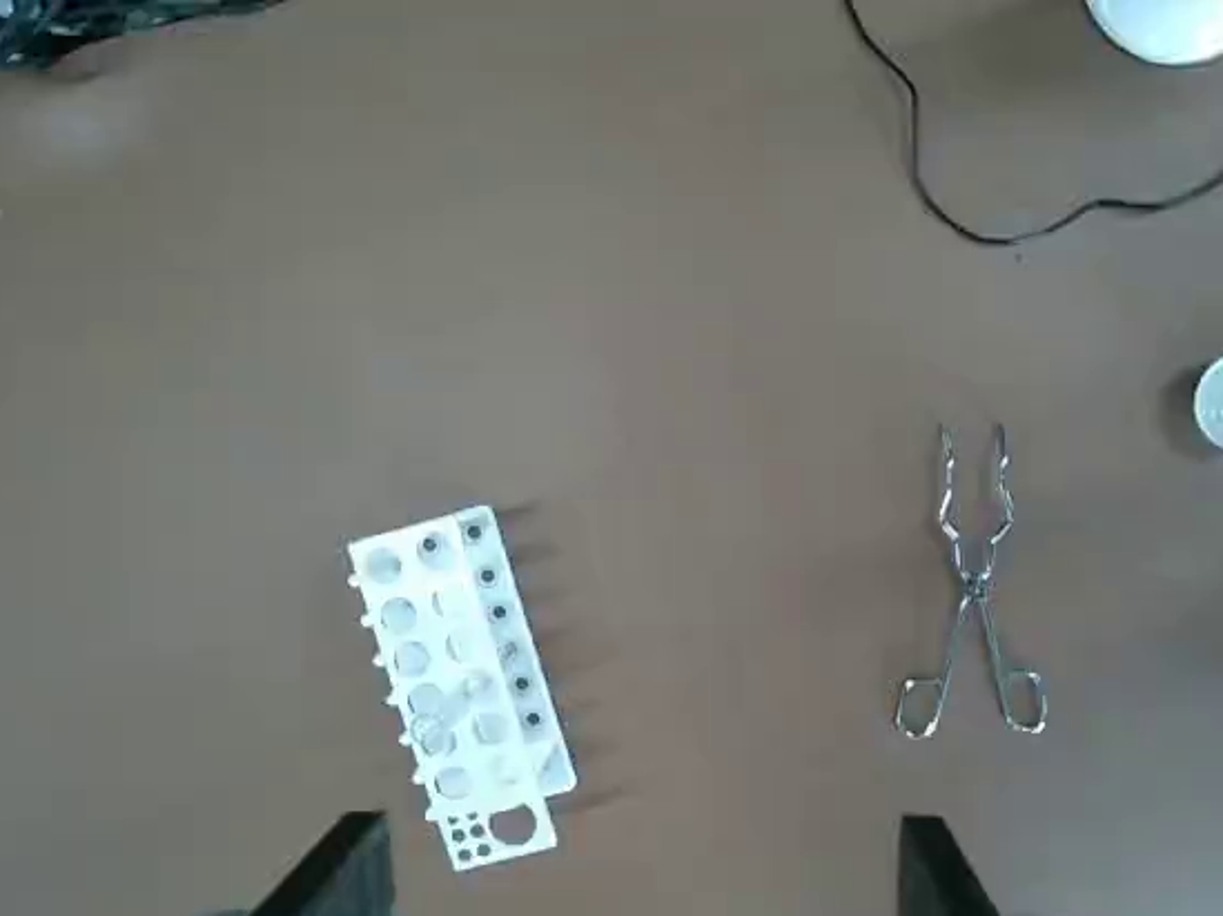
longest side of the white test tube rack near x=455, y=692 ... 0.224 m
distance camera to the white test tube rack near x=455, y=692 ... 0.542 m
